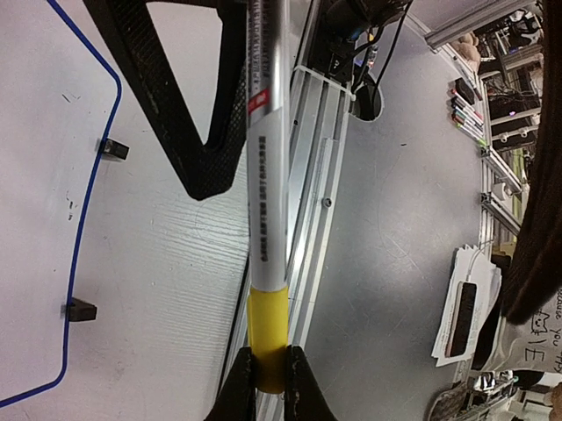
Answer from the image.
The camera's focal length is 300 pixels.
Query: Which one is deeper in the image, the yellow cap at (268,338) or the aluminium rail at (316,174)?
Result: aluminium rail
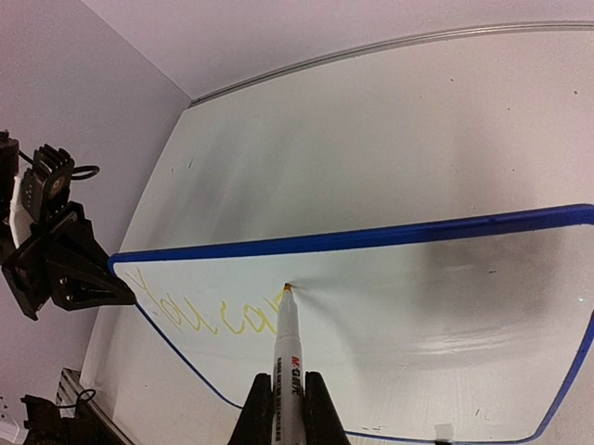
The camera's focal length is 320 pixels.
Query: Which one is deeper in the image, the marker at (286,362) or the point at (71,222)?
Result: point at (71,222)
